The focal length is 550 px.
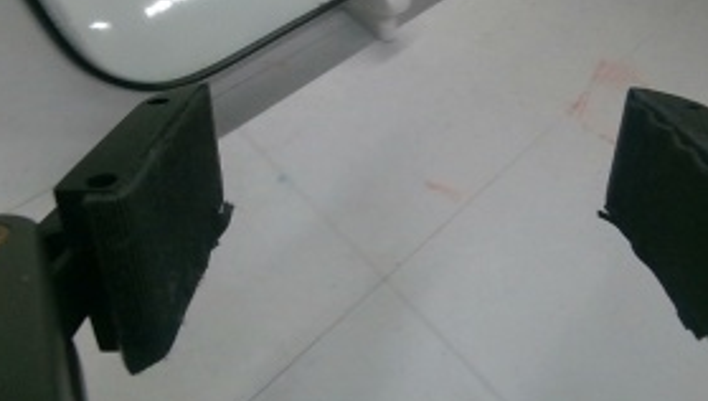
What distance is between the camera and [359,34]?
0.23 m

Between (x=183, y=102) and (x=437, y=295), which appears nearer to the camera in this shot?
(x=183, y=102)

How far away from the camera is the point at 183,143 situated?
94mm

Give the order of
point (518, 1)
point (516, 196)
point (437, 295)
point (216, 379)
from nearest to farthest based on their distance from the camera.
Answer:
point (216, 379) < point (437, 295) < point (516, 196) < point (518, 1)

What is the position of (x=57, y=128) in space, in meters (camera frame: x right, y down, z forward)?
(-0.101, -0.025, 0.192)

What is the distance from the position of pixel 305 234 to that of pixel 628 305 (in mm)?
114

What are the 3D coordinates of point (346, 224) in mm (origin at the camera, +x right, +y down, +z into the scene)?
(-2, 8, 189)

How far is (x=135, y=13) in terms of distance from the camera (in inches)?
6.39

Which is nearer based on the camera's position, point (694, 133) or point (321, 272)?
point (694, 133)

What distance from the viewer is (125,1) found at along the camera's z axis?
0.524ft

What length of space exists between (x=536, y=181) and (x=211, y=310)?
0.13m

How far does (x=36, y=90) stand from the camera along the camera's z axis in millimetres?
199

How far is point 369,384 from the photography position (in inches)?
6.45

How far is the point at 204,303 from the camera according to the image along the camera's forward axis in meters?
0.17

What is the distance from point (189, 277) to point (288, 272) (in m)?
0.09

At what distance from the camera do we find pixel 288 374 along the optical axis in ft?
0.53

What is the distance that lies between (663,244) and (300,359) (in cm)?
10.7

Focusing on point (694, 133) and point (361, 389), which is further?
point (361, 389)

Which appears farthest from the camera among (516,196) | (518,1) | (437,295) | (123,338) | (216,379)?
(518,1)

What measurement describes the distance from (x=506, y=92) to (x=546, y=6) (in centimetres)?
6.7

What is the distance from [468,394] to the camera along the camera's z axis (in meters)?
0.17

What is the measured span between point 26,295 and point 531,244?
0.16m

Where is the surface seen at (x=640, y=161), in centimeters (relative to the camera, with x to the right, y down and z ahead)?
(5.2, -0.7, 9.6)
